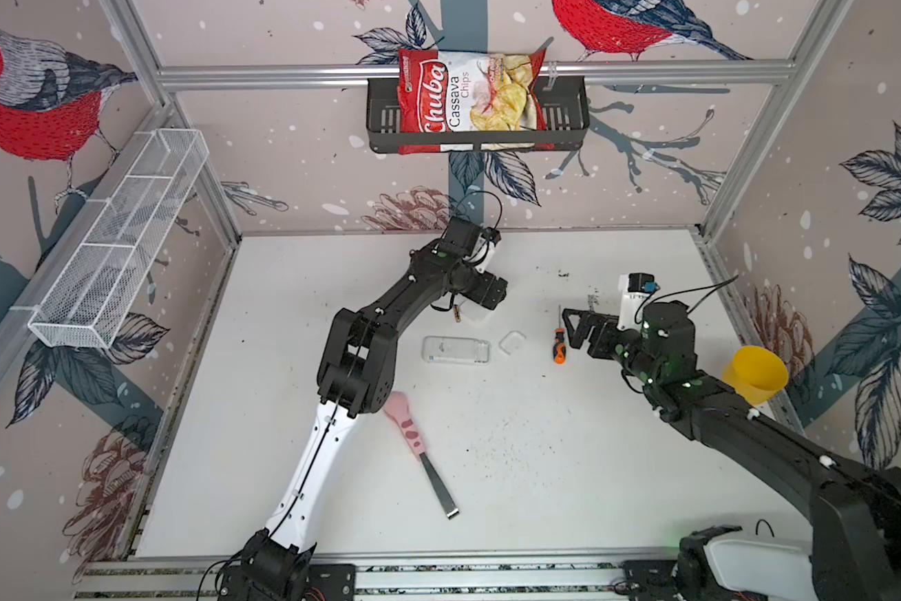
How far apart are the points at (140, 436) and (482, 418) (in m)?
0.630
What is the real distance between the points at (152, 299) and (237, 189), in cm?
33.3
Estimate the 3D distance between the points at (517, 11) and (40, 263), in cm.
85.7
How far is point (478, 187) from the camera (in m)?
1.197
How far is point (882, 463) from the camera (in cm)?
78.6
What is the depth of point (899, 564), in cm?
41.3
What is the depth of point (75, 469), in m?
0.773
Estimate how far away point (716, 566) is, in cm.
62.9
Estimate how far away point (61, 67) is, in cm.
74.8
